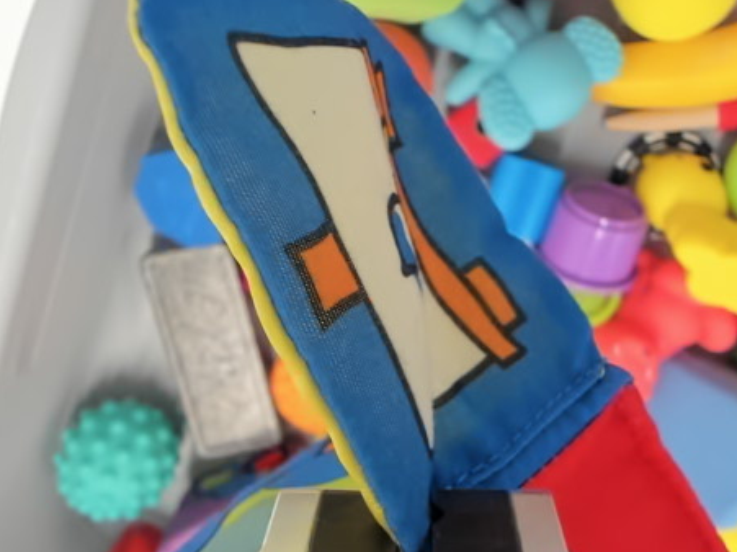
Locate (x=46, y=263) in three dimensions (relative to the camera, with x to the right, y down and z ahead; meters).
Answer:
(-0.150, -0.006, 0.401)

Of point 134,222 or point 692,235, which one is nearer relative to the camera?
point 692,235

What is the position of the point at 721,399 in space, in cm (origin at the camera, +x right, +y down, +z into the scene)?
(18.9, 6.6, 43.3)

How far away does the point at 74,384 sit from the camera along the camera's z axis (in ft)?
1.61

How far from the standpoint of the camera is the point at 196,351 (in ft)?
1.56

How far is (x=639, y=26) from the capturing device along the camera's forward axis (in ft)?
1.35

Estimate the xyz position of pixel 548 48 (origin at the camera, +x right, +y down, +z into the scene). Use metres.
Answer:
(0.086, -0.109, 0.396)

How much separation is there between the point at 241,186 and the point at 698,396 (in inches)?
15.79

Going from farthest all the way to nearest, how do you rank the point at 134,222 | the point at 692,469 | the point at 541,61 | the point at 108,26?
the point at 134,222
the point at 692,469
the point at 541,61
the point at 108,26

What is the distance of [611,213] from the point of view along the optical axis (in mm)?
414

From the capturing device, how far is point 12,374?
414 mm

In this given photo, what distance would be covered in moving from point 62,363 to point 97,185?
10.8 centimetres

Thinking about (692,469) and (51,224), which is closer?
(51,224)

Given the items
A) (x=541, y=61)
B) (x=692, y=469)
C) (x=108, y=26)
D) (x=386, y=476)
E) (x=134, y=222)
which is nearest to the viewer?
(x=386, y=476)

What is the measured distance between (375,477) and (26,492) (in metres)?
0.43

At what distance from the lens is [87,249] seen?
1.428ft

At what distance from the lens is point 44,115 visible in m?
0.36

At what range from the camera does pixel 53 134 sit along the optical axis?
36.3 centimetres

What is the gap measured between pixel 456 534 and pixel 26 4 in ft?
1.43

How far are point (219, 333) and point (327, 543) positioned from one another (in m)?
0.37

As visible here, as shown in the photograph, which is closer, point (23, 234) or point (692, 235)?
point (23, 234)

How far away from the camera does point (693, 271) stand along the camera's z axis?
0.40m

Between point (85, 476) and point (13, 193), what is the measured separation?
0.575 feet
